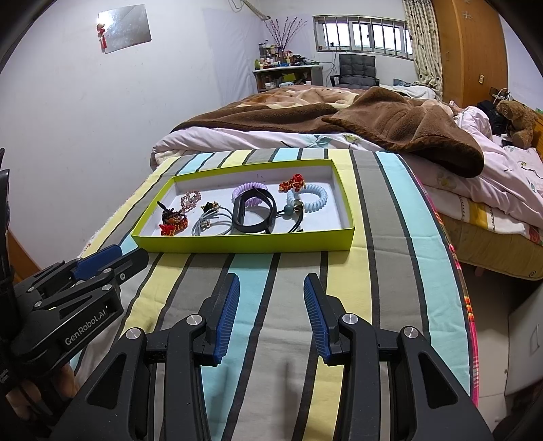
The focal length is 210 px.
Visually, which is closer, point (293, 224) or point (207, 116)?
point (293, 224)

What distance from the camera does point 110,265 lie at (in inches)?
4.79

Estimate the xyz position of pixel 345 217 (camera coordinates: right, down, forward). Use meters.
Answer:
(0.088, -0.012, 0.234)

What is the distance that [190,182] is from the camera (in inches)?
13.56

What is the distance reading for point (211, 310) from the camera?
0.084 meters

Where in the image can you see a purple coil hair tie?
(249, 187)

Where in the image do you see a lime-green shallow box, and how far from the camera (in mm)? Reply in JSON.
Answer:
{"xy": [237, 243], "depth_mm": 219}

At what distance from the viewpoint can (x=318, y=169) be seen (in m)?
0.307

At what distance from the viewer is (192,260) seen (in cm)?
23.6

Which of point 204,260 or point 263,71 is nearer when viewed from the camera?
point 204,260

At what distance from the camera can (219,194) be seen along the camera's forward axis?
0.326 meters

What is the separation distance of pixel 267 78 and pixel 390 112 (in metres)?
2.233

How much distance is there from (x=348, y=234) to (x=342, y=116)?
22.32 inches

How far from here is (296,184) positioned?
28.3cm

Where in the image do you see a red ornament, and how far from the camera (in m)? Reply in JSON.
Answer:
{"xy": [293, 182], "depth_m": 0.293}

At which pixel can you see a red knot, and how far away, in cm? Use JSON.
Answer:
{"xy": [173, 223], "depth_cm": 27.0}

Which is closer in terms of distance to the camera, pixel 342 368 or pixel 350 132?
pixel 342 368

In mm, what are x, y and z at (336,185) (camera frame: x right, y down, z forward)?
(93, -59, 278)

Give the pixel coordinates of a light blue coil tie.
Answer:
(310,197)

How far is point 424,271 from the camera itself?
172 mm

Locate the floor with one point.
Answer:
(489, 305)

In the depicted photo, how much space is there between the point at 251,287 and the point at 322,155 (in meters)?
0.290
